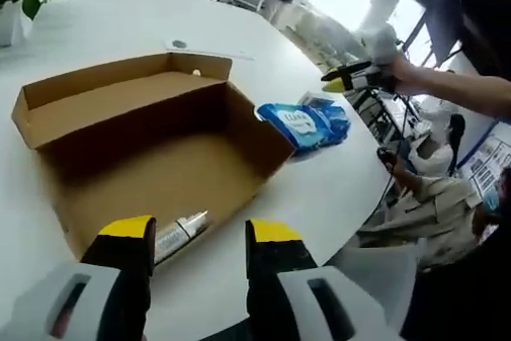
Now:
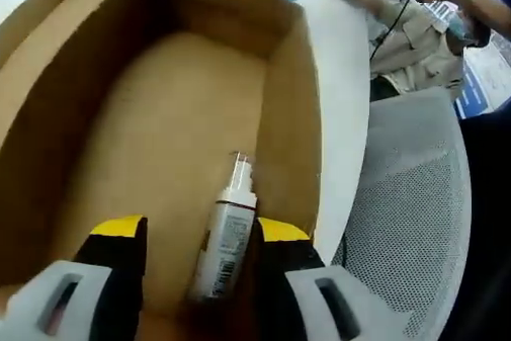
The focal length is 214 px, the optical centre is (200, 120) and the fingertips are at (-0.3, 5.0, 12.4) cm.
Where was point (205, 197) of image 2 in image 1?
[172, 222]
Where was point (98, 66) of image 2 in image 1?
[163, 123]
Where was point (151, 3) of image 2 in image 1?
[212, 107]
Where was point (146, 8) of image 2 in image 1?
[207, 108]
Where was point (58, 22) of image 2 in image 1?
[155, 85]
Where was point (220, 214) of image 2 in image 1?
[173, 228]
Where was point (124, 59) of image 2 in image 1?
[179, 130]
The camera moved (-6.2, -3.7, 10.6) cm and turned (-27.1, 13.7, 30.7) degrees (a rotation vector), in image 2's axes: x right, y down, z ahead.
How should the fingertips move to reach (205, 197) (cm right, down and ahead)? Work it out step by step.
In image 1: (172, 222)
Lens distortion: too large to triangulate
Depth ≈ 16.1 cm
Right of the camera ≈ 0.4 cm
Down from the camera ≈ 6.0 cm
From the fingertips = (right, down, depth) - fingertips = (0.4, 6.0, 16.1) - (-0.3, 5.0, 12.4) = (0.7, 1.0, 3.7) cm
Between the fingers? no
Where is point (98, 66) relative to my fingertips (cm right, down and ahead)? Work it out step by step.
In image 1: (163, 123)
Lens distortion: too large to triangulate
Depth ≈ 14.4 cm
Right of the camera ≈ -7.7 cm
Down from the camera ≈ -4.1 cm
From the fingertips = (right, down, depth) - fingertips = (-7.7, -4.1, 14.4) - (-0.3, 5.0, 12.4) = (-7.4, -9.1, 2.0) cm
Between the fingers? no
